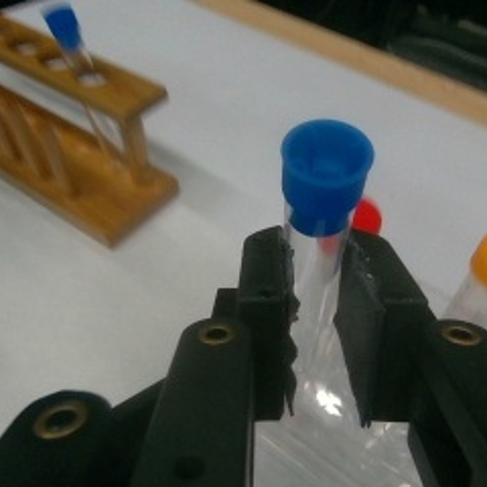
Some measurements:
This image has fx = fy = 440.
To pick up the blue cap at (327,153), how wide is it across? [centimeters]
1.2 centimeters
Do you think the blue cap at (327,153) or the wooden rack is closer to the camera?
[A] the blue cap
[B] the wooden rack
[A] the blue cap
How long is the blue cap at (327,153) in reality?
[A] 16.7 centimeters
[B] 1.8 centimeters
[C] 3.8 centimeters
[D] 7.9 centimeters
[B] 1.8 centimeters
